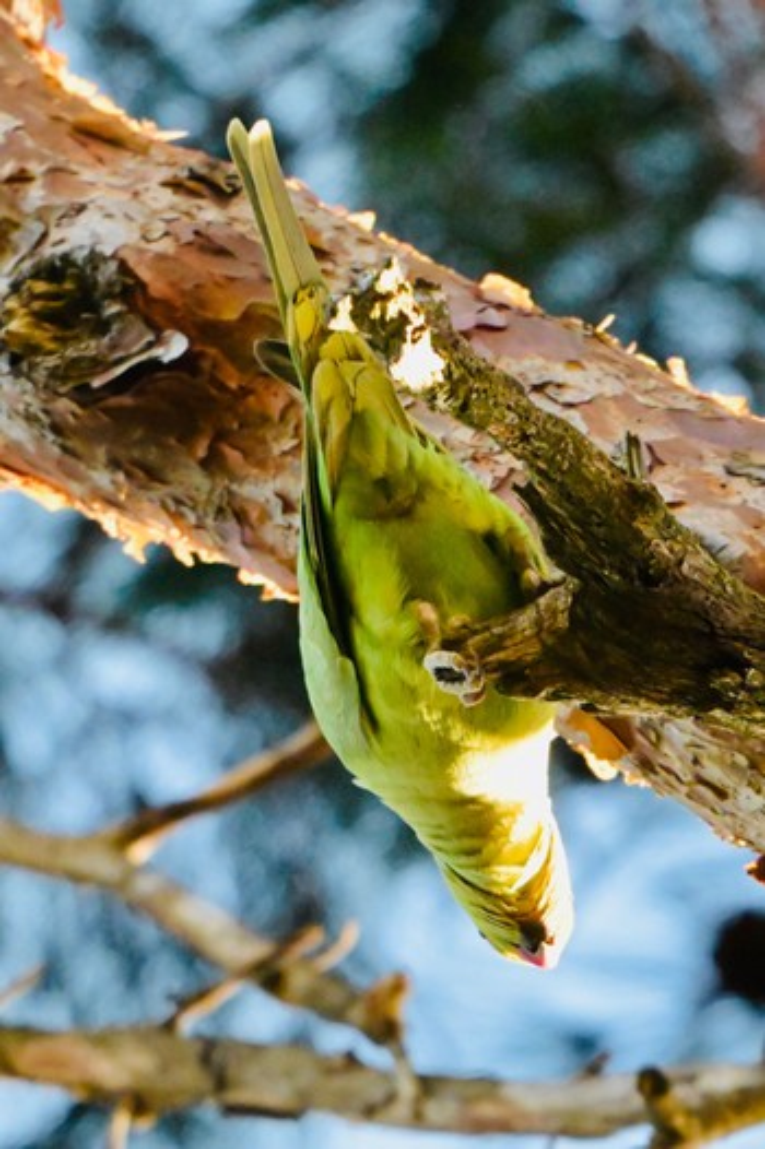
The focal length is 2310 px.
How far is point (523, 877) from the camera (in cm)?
76.6
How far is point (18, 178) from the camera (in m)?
0.873
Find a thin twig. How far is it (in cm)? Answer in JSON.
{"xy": [219, 791], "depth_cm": 107.8}
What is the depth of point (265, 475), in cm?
83.3
